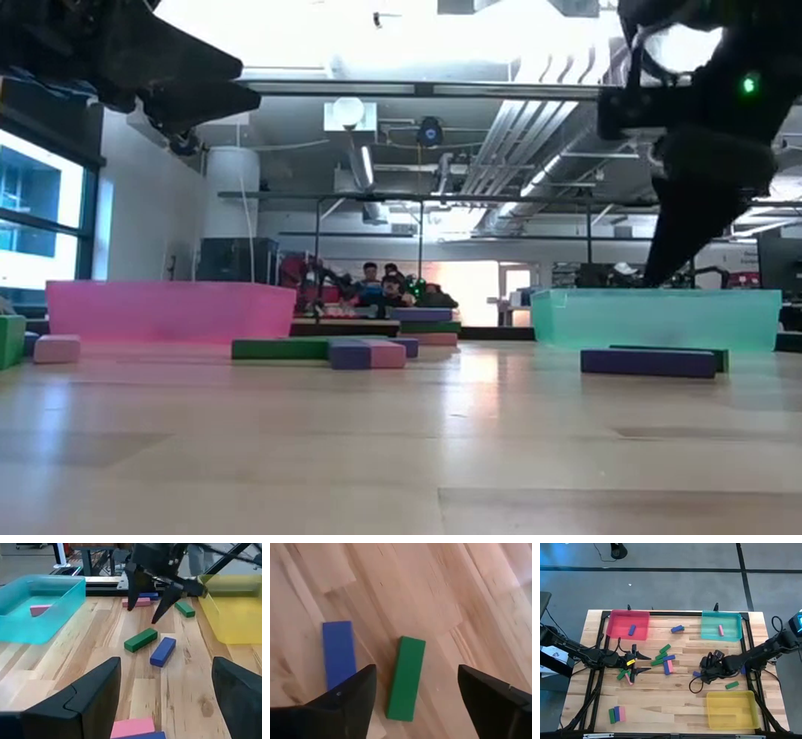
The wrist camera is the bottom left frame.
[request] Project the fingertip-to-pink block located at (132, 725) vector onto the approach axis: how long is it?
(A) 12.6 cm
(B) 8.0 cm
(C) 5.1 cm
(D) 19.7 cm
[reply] A
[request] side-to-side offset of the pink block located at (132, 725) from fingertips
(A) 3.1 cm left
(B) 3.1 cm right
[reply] A
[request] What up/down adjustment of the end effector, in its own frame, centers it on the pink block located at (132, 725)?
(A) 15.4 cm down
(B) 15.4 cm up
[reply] A
